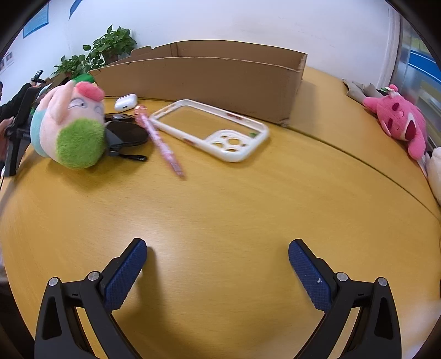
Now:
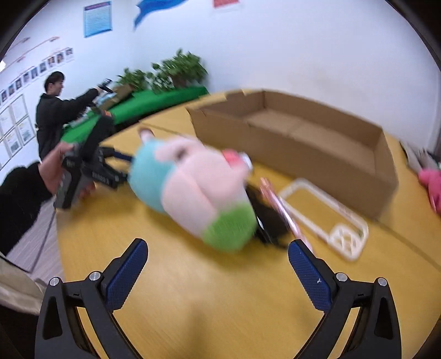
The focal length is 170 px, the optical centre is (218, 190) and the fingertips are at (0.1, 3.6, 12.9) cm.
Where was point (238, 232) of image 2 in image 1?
[79, 144]
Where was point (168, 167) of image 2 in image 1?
[41, 113]
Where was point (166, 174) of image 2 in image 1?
[39, 118]
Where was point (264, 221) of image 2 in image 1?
[122, 138]
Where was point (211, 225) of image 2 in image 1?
[56, 143]
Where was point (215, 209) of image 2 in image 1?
[59, 128]
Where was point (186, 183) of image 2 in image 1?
[46, 117]
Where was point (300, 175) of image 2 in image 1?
[187, 97]
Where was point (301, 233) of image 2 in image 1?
[164, 143]
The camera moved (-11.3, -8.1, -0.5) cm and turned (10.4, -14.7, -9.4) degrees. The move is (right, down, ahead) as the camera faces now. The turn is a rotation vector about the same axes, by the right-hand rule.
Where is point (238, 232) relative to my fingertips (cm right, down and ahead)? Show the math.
In image 1: (79, 144)
Lens distortion: too large to triangulate
Estimated depth: about 16.3 cm
Right of the camera = (x - centre x) * depth / focal length = (238 - 218) * 16.3 / 170 = 1.9 cm
Down from the camera = (y - centre y) * depth / focal length = (232 - 190) * 16.3 / 170 = 4.0 cm
From the fingertips = (right, down, depth) - fingertips = (1.9, 4.0, 16.3) - (0.1, 3.6, 12.9) = (1.8, 0.4, 3.4) cm
Is that point where the fingertips would close? no
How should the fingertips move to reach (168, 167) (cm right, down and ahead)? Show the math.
In image 1: (41, 113)
Lens distortion: too large to triangulate
Estimated depth: about 17.1 cm
Right of the camera: about -5.2 cm
Down from the camera: about -2.3 cm
From the fingertips = (right, down, depth) - fingertips = (-5.2, -2.3, 17.1) - (0.1, 3.6, 12.9) = (-5.3, -5.9, 4.2) cm
Is that point where the fingertips would close? no
